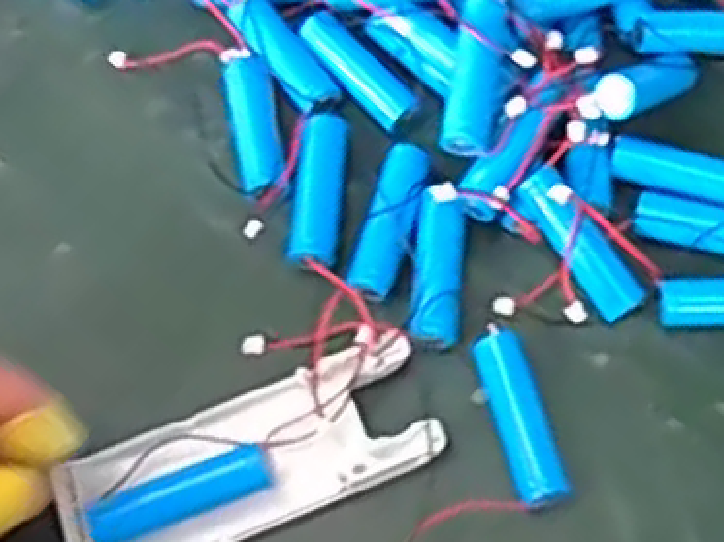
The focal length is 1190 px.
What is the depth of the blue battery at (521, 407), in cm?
34.9
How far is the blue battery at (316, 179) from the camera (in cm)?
38.2
